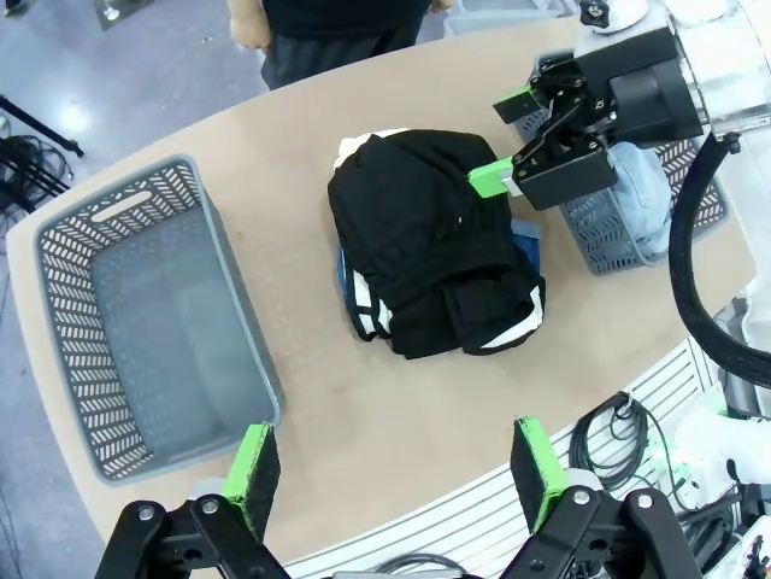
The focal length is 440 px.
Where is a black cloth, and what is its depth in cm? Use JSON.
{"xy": [431, 247], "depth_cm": 44.7}
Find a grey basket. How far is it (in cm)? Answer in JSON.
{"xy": [170, 373], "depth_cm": 49.6}
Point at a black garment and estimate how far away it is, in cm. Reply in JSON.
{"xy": [295, 59], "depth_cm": 76.3}
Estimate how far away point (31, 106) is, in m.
1.41
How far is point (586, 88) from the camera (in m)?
0.24
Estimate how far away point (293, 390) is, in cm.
51.2
